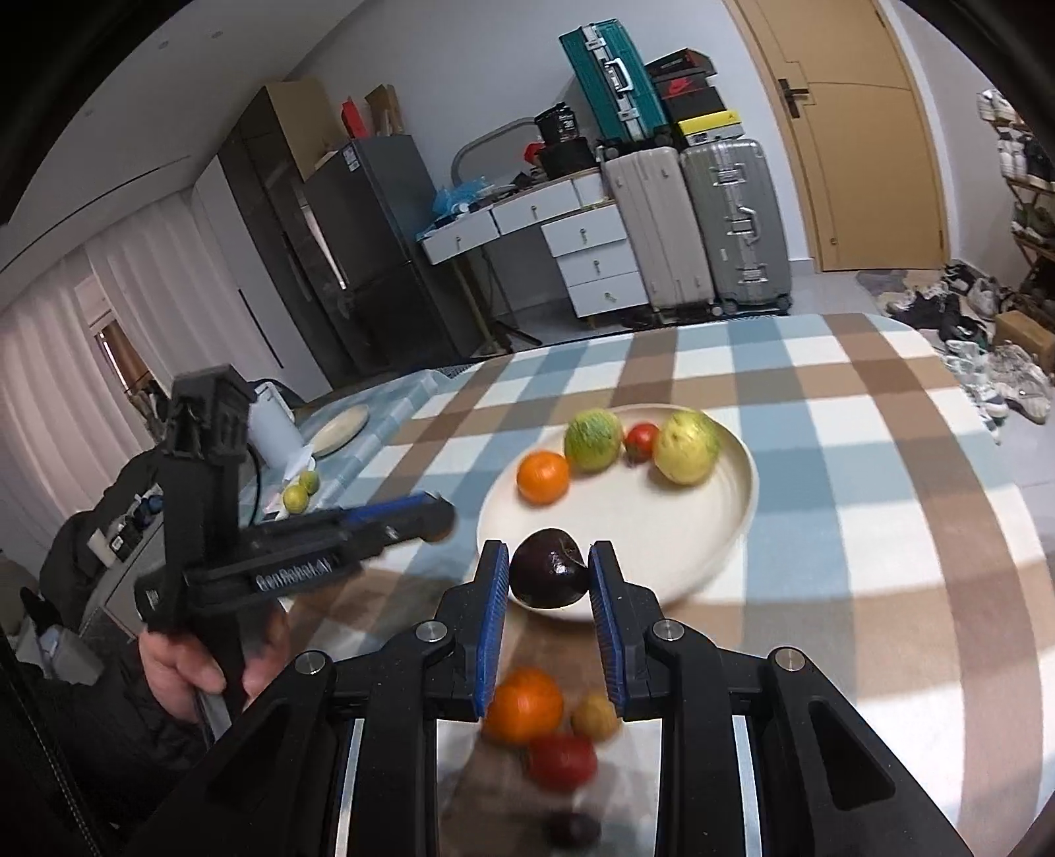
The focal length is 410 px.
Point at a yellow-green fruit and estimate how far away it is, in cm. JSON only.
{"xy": [686, 447], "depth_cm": 25.7}
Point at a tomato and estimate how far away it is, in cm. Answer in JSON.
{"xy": [562, 763], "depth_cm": 14.2}
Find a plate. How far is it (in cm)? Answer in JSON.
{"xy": [349, 420], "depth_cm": 95.9}
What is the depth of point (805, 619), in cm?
17.3
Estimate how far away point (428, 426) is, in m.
0.54
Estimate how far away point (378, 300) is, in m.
2.09
